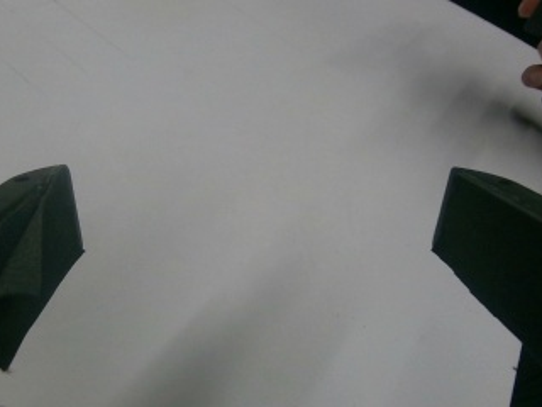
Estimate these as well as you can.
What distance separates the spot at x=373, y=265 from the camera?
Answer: 7.7 inches or so.
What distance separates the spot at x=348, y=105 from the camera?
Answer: 10.8 inches or so.
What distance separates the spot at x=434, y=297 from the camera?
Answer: 7.7 inches or so.
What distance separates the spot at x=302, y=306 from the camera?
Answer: 6.6 inches or so.
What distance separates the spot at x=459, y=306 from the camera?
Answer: 7.8 inches or so.
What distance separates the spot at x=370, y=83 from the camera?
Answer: 11.9 inches or so.
